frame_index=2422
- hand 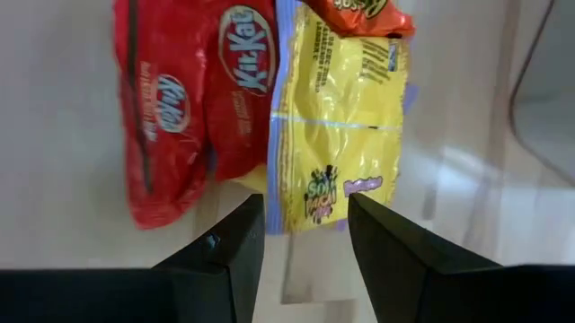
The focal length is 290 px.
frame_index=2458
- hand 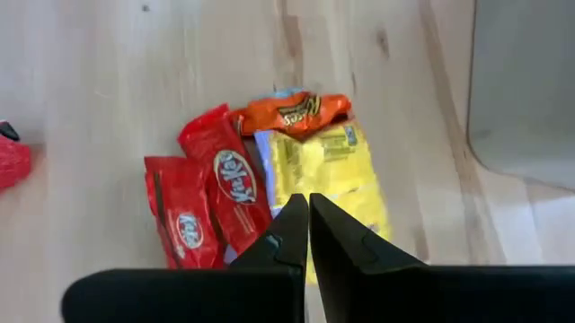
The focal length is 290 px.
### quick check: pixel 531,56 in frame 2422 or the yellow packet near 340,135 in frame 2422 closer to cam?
the yellow packet near 340,135 in frame 2422

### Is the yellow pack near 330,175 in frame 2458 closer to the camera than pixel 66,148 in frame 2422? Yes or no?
no

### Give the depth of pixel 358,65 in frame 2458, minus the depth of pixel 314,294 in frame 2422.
5.8 cm

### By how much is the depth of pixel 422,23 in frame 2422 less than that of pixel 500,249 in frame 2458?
4.7 cm

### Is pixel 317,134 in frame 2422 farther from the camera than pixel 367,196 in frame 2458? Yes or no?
no

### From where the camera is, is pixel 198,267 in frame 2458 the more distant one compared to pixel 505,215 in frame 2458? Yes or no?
no

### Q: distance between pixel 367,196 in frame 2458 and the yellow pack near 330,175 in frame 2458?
roughly 3.2 cm

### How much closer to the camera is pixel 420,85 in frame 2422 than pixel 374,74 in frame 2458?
4.9 cm

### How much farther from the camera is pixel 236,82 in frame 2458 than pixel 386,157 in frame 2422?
4.5 cm

